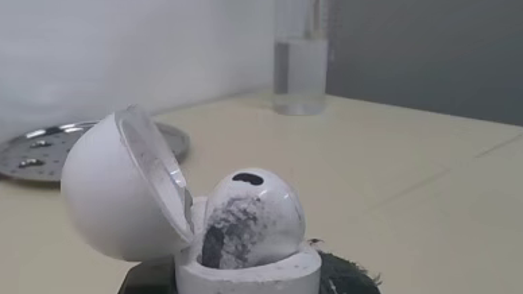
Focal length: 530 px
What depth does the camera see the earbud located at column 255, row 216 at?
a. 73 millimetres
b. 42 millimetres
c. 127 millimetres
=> a
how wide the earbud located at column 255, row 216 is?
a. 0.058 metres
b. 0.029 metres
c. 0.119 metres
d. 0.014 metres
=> d
